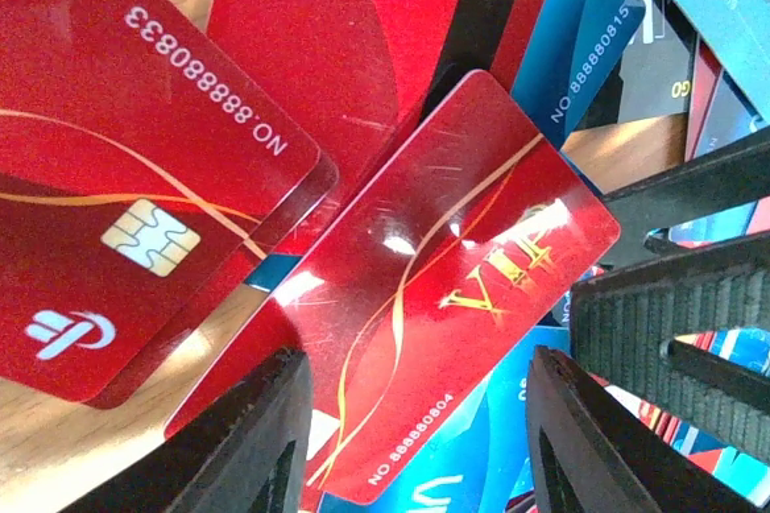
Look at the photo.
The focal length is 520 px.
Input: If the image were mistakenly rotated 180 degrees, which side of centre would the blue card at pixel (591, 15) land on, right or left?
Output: left
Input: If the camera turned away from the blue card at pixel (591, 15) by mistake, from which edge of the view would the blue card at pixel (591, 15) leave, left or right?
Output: right
